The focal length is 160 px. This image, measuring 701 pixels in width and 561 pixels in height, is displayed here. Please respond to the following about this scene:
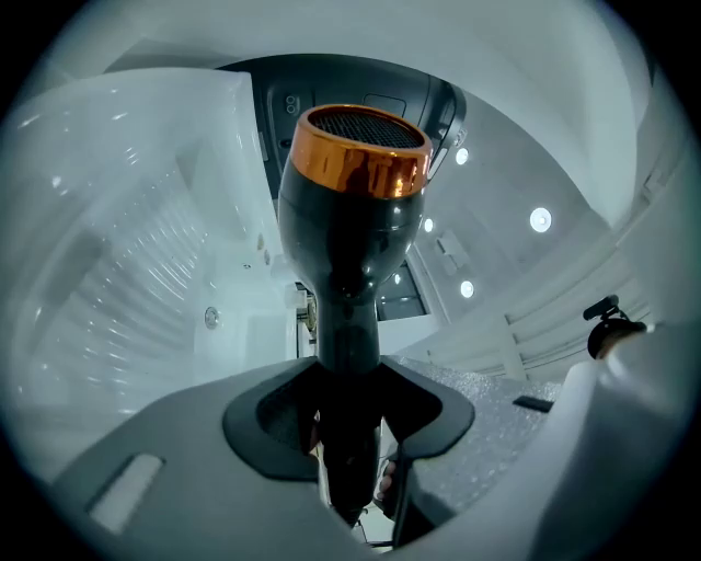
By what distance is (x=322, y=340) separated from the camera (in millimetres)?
92

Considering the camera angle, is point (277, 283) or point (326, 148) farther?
point (277, 283)

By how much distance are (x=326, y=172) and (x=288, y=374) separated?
0.098 meters

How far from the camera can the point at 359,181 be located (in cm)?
6.3

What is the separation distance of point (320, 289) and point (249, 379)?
0.060 meters

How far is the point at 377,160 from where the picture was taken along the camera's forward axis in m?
0.058

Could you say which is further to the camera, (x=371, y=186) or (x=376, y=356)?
(x=376, y=356)

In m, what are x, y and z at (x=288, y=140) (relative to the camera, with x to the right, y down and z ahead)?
(-0.175, -0.405, 0.390)

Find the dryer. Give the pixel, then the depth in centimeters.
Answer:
[352,218], 7.1 centimeters

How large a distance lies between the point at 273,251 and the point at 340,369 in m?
0.397

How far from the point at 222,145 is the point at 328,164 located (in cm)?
21.1

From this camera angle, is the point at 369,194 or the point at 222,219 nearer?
the point at 369,194

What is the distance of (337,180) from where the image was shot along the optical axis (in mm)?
63

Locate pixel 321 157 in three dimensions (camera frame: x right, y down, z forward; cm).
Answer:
(-1.1, -5.1, 6.0)

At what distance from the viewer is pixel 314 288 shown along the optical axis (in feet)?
0.310

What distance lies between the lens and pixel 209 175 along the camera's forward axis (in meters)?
0.138

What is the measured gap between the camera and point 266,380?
6.9cm

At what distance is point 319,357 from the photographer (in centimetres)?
9.3
